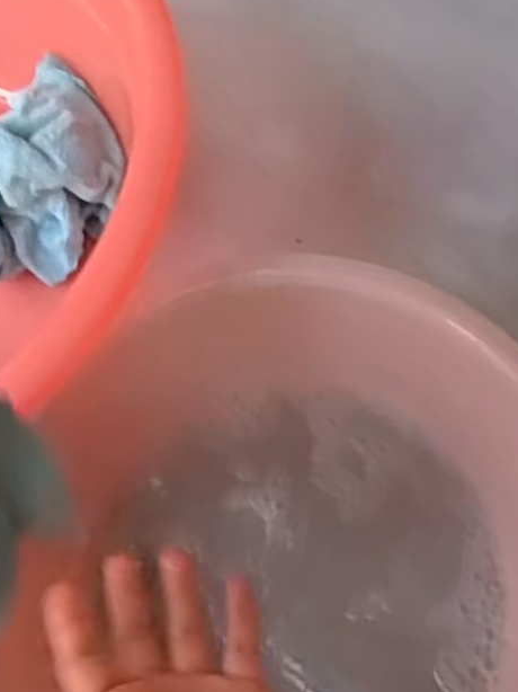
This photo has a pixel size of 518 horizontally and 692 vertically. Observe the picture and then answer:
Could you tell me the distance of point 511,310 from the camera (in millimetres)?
626

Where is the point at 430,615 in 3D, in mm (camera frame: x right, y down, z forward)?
(107, 165, 550)

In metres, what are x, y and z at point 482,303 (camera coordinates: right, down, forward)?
(0.168, -0.032, 0.631)

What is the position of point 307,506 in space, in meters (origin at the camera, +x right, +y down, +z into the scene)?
(0.033, 0.103, 0.575)

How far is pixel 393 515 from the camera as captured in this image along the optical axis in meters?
0.570

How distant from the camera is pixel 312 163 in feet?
2.195

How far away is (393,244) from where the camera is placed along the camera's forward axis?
647 millimetres

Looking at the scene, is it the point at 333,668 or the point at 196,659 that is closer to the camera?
the point at 196,659

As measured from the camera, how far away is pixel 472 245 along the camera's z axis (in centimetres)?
65.0

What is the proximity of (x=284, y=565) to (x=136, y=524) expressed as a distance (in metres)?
0.098

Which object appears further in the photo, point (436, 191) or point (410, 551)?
point (436, 191)

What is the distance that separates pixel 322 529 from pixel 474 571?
9.9 centimetres

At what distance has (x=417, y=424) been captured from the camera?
571 millimetres

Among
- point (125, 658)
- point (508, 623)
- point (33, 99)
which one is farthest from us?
point (33, 99)

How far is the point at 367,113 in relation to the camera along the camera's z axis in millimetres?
683

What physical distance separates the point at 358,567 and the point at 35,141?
0.358 metres

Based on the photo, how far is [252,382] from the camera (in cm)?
59.2

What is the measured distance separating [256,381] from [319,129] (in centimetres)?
22.5

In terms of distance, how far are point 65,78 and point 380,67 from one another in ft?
0.855

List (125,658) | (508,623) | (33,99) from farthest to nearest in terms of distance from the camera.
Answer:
(33,99) → (508,623) → (125,658)

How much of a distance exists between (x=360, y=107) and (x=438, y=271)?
0.513 ft

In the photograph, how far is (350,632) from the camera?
0.551m
